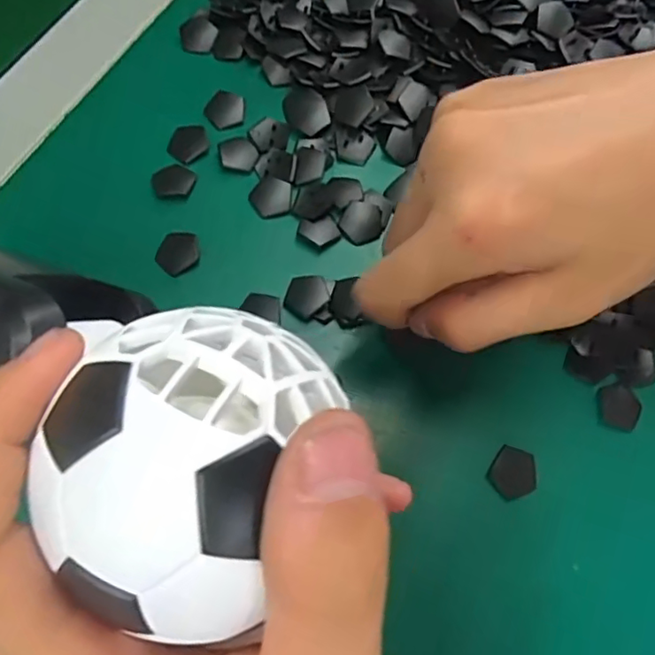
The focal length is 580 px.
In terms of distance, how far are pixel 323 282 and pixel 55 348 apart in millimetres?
148

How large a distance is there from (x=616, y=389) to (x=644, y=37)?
0.582 ft

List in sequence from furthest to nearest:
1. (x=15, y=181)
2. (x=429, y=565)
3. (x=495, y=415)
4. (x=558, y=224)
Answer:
(x=15, y=181)
(x=495, y=415)
(x=429, y=565)
(x=558, y=224)

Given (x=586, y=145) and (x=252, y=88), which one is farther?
(x=252, y=88)

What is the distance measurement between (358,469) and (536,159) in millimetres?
109

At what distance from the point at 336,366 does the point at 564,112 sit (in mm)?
125

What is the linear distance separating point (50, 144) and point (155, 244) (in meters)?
0.07

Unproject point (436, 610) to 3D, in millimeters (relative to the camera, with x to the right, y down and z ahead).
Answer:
(38, 98, 202)

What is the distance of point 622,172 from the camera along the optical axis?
156mm

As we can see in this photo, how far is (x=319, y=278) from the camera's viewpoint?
24.7 cm

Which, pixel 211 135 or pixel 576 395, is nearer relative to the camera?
pixel 576 395

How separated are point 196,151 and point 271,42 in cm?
6.9

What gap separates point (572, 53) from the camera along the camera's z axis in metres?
0.28

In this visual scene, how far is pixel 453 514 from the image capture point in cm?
22.0

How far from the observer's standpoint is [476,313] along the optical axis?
0.18m

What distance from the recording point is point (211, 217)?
0.26 metres

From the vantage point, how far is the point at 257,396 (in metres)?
0.10

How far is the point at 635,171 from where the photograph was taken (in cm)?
15.5

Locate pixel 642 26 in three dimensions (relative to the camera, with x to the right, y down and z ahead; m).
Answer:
(0.155, -0.148, 0.287)

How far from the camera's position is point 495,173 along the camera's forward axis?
15.5 centimetres

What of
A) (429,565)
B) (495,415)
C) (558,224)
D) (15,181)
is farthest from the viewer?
(15,181)

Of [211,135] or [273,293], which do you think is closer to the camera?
[273,293]

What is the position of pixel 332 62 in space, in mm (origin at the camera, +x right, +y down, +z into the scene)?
(2, -128, 281)
